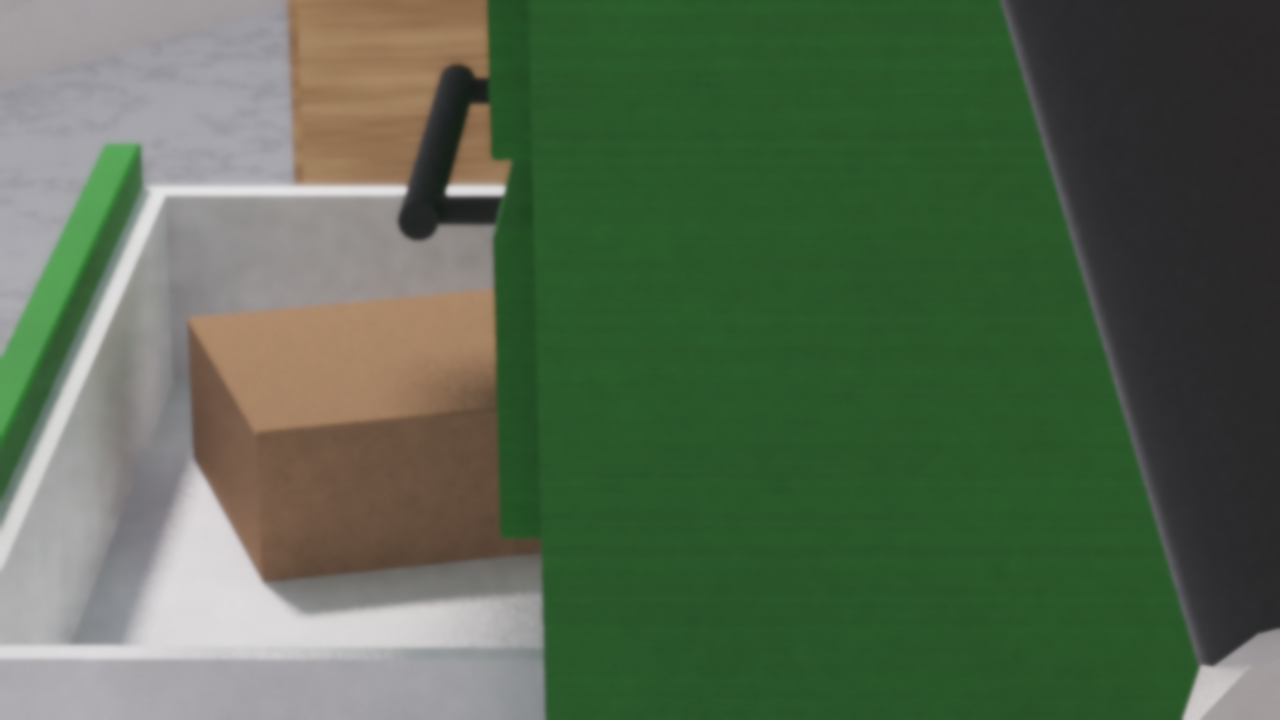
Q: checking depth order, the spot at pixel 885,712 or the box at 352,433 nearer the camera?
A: the spot at pixel 885,712
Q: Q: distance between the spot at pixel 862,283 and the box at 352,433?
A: ~31 cm
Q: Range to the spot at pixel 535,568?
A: ~158 cm
